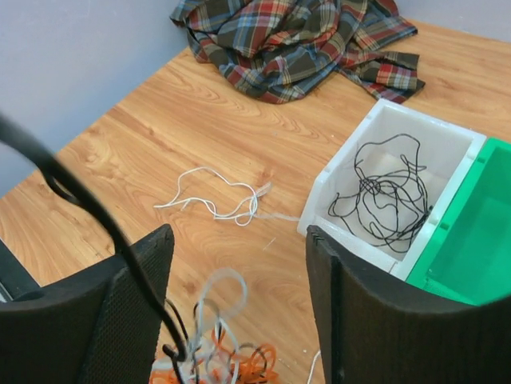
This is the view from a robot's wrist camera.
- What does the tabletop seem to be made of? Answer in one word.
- Wood
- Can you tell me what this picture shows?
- A robot's gripper is over a wooden table with tangled cords, a crumpled plaid cloth, and a white bin next to a green one.
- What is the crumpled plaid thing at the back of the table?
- It looks like a piece of plaid cloth, possibly a shirt.
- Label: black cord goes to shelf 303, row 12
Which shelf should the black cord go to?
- The black cord should go to shelf 303.
- How much more must the gripper move forward for its fingers to be level with the white bin at column 318, row 192?
- 0.149 meters
